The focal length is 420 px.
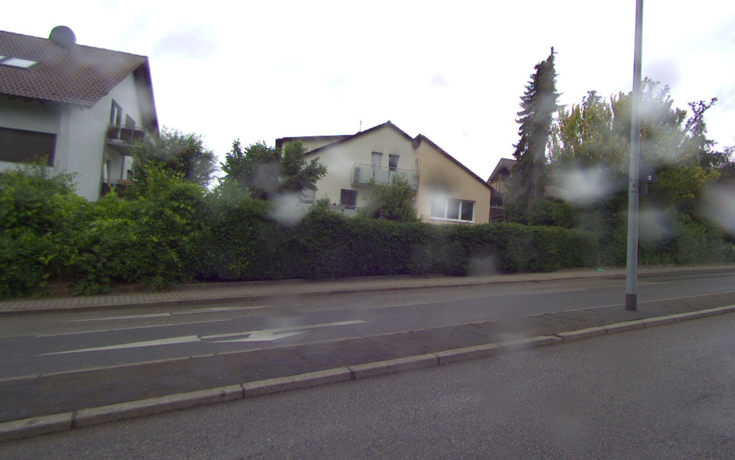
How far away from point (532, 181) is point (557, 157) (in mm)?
3016

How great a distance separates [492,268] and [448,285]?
5.79m

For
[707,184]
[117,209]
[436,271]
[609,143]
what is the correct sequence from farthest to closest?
[707,184] > [609,143] > [436,271] > [117,209]

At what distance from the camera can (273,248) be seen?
1419 centimetres

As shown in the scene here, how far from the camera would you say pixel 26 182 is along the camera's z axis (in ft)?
40.0

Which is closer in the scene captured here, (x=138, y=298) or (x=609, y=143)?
(x=138, y=298)

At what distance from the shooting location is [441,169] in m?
29.1

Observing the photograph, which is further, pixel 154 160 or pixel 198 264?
pixel 154 160

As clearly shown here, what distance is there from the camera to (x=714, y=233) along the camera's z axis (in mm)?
32127

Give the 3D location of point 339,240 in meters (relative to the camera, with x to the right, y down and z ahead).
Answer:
(-1.01, 0.36, 15.54)

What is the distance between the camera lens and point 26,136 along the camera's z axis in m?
18.4

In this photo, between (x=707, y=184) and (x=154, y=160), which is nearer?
(x=154, y=160)

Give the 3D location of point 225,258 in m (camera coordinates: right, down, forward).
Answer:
(-4.47, 0.87, 13.37)

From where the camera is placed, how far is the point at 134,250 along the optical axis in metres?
12.0

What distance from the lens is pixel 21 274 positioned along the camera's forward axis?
10691mm

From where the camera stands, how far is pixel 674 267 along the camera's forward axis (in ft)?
81.3

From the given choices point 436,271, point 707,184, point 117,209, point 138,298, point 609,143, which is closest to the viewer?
point 138,298

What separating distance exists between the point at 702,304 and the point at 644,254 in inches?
800

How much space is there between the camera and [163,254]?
1242 centimetres

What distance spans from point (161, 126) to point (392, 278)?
10.3 meters

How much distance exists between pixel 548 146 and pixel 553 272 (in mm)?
12821

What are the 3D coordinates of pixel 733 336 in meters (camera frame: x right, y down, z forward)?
(5.90, 1.65, 6.75)

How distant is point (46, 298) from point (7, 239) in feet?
6.34
